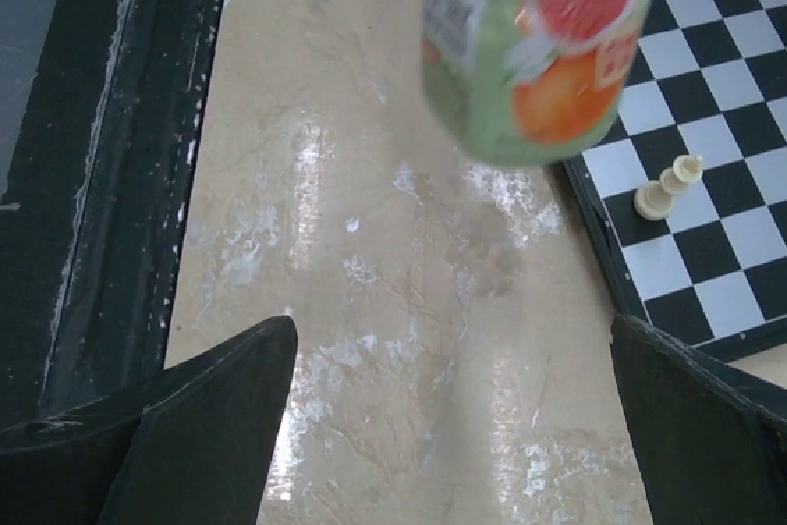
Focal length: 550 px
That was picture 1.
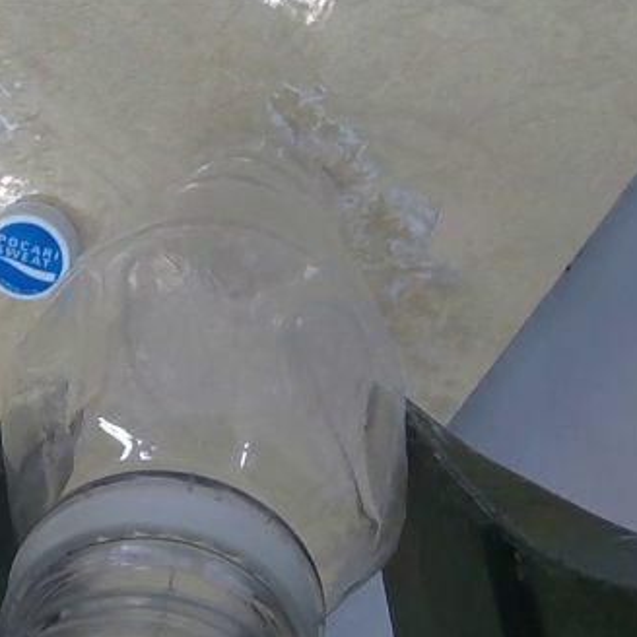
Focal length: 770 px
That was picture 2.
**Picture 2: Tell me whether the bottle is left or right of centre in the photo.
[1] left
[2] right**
1

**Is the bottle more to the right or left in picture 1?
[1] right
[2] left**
1

